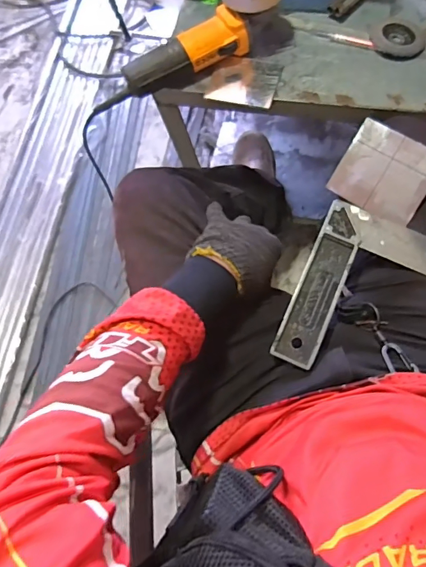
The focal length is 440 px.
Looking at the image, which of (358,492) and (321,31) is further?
(321,31)

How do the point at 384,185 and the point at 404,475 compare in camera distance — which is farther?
the point at 384,185

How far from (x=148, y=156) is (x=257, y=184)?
1.850 feet

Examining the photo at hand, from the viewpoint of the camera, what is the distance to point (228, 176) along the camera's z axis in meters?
0.845

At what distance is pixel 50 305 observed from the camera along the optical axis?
1.220m

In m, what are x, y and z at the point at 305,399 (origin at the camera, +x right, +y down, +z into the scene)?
(0.093, 0.110, 0.437)

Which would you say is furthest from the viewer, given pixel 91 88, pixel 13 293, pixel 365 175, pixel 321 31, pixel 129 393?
pixel 91 88

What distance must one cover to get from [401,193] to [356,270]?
0.354 feet

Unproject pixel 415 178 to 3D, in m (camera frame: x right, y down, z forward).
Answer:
(0.238, -0.124, 0.474)

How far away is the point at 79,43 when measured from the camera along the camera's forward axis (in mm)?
1511

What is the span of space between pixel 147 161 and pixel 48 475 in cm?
114.0

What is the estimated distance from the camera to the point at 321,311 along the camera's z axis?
1.536 ft

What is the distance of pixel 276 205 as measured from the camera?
36.62 inches

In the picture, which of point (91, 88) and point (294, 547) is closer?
point (294, 547)

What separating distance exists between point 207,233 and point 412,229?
241mm

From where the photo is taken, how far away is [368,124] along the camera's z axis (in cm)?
49.4

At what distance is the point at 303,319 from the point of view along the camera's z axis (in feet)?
1.538

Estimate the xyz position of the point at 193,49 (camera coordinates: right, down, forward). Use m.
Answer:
(-0.030, -0.371, 0.654)

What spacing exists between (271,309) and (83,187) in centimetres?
95.1

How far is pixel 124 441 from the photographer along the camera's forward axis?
356mm

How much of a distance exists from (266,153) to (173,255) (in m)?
0.571

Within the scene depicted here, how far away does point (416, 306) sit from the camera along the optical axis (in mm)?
468

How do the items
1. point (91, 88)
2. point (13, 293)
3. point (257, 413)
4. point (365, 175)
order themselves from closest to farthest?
point (257, 413) < point (365, 175) < point (13, 293) < point (91, 88)
